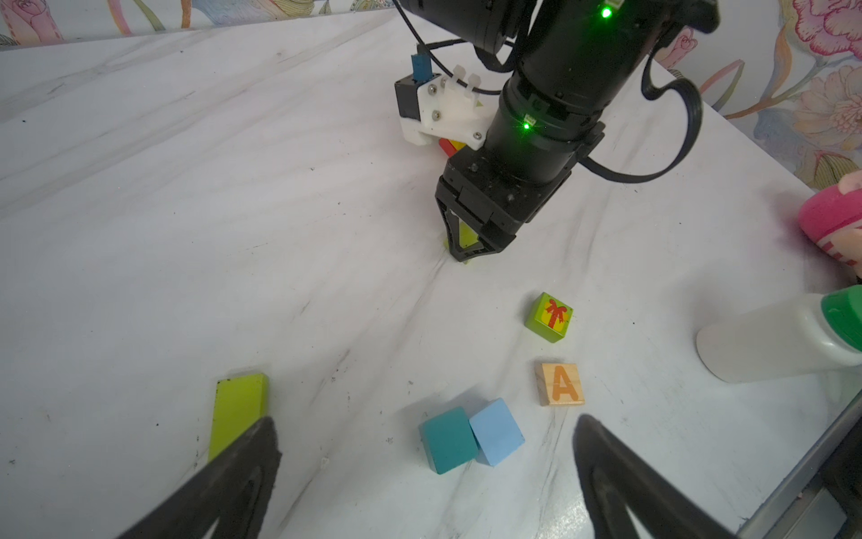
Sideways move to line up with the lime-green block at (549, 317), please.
10.7 centimeters right
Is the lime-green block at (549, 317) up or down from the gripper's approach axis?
down
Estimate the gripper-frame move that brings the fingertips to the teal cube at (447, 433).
1.5 centimeters right, 9.6 centimeters down and 7.0 centimeters forward
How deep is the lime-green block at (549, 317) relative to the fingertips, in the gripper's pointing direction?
about 14.9 centimeters
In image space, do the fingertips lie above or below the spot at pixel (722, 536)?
above
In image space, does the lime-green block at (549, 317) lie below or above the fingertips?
above
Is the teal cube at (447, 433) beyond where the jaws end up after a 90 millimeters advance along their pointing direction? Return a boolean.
false
